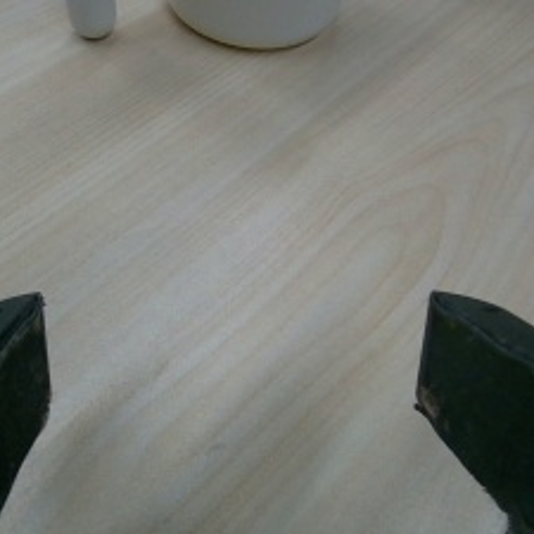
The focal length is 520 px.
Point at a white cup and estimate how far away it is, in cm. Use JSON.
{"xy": [259, 24], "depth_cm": 18.4}
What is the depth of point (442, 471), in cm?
12.0
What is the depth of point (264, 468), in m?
0.12
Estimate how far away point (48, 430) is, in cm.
12.0
